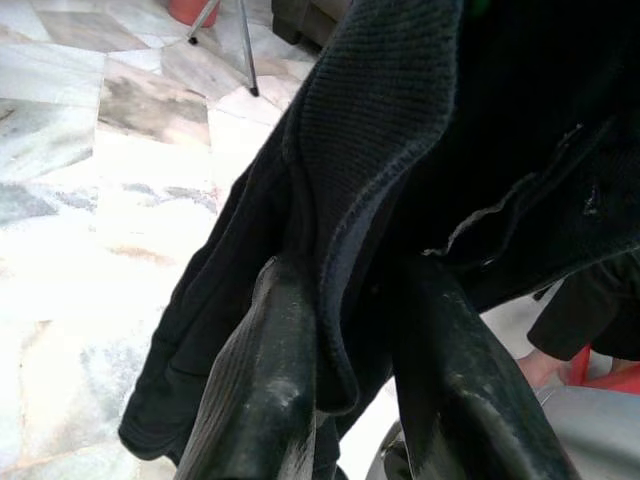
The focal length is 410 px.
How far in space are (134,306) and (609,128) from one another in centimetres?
91.9

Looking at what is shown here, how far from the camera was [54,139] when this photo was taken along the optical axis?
1.051 meters

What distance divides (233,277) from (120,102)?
131.8 cm

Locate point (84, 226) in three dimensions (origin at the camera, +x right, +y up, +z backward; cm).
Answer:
(-55.5, 3.5, -92.8)

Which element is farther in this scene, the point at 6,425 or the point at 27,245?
the point at 27,245

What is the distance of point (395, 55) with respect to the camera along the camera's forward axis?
0.062m

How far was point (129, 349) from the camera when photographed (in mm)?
803

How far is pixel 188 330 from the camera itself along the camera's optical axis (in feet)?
0.487

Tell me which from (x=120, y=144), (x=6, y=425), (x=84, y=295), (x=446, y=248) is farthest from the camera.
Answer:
(x=120, y=144)

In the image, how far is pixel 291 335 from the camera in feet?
0.203

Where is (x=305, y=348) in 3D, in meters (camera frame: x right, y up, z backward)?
(-0.003, -0.016, -0.061)

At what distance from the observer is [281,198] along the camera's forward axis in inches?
4.07

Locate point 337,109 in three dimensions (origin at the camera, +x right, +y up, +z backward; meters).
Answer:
(0.002, 0.024, -0.073)

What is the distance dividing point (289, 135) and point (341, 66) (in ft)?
0.065

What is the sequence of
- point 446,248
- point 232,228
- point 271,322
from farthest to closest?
1. point 232,228
2. point 446,248
3. point 271,322

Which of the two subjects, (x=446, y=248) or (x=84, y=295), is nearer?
(x=446, y=248)

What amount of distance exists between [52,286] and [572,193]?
96.5 cm

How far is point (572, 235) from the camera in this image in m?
0.085

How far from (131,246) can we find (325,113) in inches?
38.30

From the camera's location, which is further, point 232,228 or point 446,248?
point 232,228

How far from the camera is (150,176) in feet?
3.551

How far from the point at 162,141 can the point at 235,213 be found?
46.66 inches

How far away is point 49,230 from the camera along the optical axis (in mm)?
892
